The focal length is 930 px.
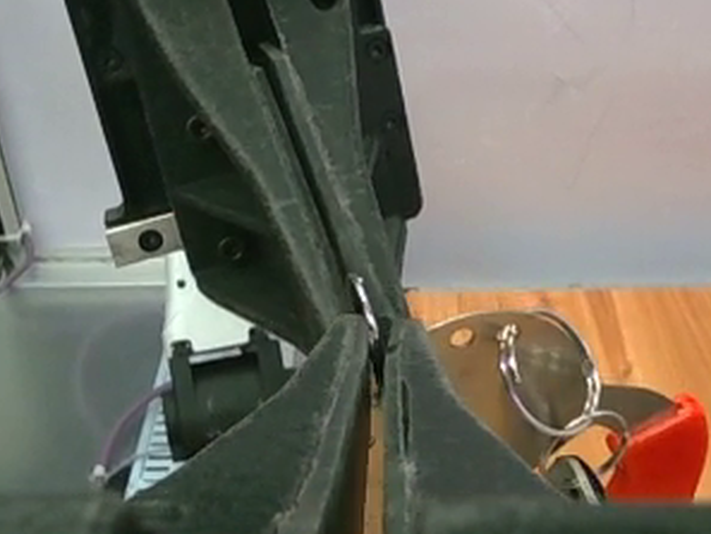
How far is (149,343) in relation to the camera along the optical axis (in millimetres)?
819

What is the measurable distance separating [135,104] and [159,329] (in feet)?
2.08

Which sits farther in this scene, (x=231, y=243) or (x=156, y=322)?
(x=156, y=322)

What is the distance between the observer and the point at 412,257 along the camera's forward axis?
91.7 centimetres

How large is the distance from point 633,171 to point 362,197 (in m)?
0.73

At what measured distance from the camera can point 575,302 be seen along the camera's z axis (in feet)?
2.76

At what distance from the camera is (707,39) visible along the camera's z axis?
0.78m

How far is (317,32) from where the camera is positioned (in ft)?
0.61

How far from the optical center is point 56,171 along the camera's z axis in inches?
34.16

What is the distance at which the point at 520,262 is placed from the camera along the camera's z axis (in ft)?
3.01

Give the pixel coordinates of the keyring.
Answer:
(661, 441)

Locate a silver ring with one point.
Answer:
[551,365]

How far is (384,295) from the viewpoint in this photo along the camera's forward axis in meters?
0.16

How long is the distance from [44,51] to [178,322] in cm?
35.0

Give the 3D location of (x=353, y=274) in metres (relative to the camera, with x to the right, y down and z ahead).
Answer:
(0.000, 0.001, 0.167)

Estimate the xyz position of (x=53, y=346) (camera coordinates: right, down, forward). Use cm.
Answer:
(-25.6, 6.7, 81.8)

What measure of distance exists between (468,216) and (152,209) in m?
0.68

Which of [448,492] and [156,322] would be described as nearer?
[448,492]

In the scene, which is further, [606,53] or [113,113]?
[606,53]
